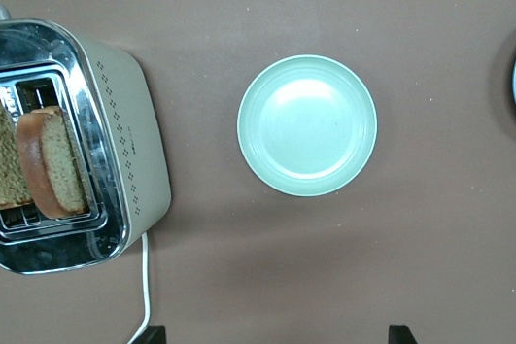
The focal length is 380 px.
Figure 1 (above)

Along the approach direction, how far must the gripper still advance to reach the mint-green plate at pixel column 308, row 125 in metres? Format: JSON {"result_m": 0.398}
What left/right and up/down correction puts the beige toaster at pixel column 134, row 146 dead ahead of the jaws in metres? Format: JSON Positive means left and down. {"left_m": 0.183, "down_m": -0.089}
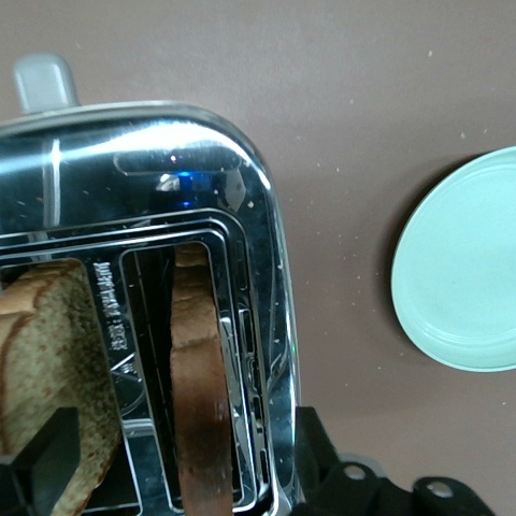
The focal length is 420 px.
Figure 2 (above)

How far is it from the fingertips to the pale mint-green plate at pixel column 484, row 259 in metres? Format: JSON {"result_m": 0.323}
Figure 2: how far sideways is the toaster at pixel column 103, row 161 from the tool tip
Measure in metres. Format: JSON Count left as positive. {"left_m": 0.030}
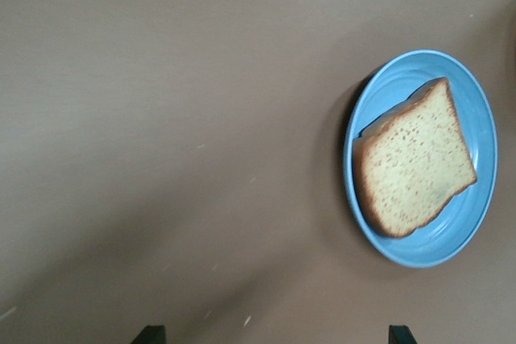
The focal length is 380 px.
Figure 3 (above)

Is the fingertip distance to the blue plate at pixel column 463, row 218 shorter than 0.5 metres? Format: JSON {"result": true}
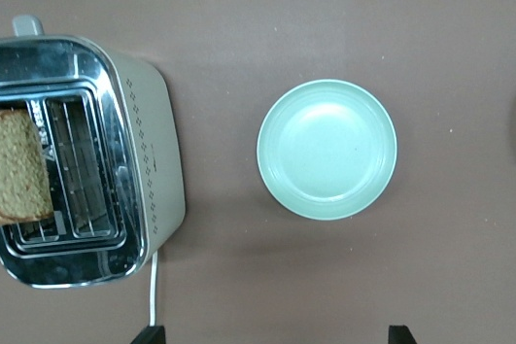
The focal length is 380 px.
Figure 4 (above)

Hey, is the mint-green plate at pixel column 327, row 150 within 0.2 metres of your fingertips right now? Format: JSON {"result": false}
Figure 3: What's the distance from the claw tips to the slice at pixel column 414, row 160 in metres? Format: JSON {"result_m": 0.221}
